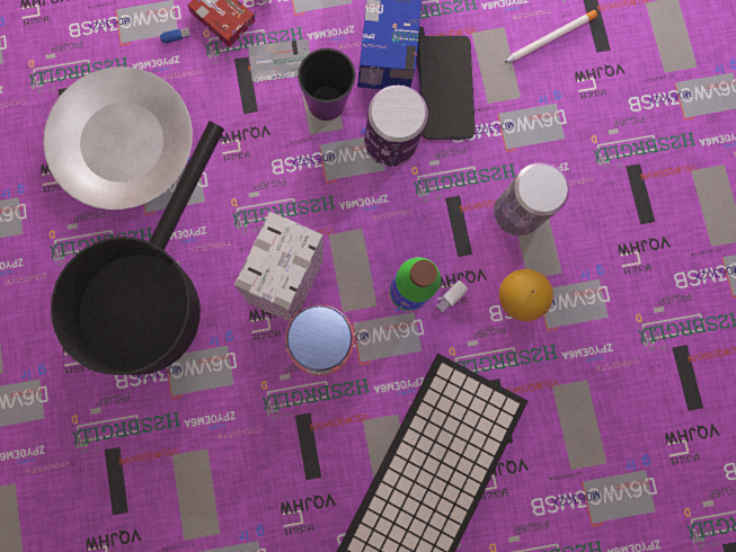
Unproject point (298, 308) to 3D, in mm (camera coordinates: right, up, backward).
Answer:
(-89, -41, -947)

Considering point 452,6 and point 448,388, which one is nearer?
point 448,388

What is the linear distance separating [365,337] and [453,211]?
0.692 feet

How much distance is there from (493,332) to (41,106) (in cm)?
70.0

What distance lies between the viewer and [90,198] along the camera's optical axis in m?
0.985

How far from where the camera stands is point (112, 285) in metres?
0.984

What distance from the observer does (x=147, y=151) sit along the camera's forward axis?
1.016m

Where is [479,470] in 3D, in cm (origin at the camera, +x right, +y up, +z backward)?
(14.1, -24.6, -96.1)

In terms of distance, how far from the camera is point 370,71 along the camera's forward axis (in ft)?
3.273

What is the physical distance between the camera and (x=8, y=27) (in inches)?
40.88

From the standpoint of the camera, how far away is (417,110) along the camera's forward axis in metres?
0.935

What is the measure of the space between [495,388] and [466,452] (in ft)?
0.298

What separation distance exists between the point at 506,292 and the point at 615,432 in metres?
0.234

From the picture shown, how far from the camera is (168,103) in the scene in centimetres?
101.7

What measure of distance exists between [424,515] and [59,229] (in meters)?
0.615

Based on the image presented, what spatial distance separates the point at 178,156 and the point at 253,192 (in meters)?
0.112

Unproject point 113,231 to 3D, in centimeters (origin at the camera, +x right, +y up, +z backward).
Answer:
(-34.8, 6.1, -100.0)

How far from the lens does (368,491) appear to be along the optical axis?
0.953 metres

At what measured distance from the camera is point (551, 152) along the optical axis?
105.2 centimetres
